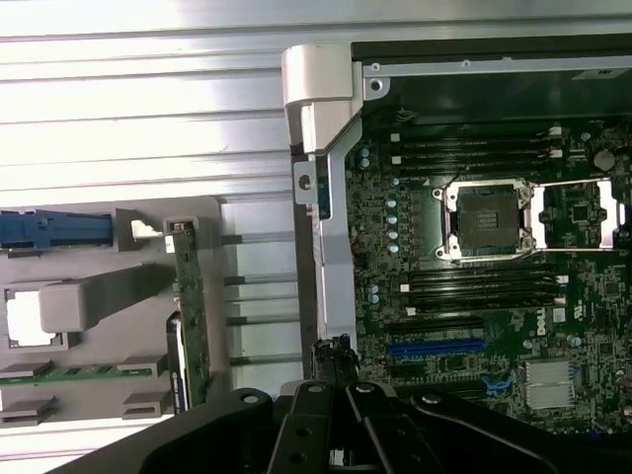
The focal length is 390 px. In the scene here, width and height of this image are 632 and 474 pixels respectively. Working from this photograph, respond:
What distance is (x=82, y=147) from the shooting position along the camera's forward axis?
0.370 metres

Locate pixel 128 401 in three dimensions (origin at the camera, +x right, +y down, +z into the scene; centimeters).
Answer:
(-17.0, 14.6, 35.2)

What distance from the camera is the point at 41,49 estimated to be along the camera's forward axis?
0.368m

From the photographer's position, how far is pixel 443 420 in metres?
0.095

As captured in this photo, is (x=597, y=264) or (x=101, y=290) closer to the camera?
(x=101, y=290)

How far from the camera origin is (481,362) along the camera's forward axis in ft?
1.213

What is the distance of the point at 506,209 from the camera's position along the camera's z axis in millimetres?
363

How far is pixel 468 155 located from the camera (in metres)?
0.360

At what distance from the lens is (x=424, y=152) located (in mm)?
357

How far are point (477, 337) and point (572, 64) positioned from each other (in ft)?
0.802

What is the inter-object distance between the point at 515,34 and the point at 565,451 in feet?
1.337

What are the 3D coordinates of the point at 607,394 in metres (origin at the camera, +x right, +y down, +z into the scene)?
(0.286, 0.150, 0.376)

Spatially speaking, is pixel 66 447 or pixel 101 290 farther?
pixel 66 447

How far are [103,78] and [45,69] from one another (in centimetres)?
5.5

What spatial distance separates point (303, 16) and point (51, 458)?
0.498 metres

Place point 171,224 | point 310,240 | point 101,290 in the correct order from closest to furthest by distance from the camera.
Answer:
point 101,290 < point 171,224 < point 310,240

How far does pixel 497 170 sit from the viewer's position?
14.23 inches

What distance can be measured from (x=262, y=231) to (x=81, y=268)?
17.4 centimetres

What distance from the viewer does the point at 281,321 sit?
1.247 ft

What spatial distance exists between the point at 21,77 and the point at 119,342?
0.271 meters

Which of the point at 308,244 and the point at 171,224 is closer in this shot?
the point at 171,224

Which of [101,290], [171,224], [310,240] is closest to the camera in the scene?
[101,290]

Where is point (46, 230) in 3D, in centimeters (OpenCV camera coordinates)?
(-17.1, -0.7, 24.6)
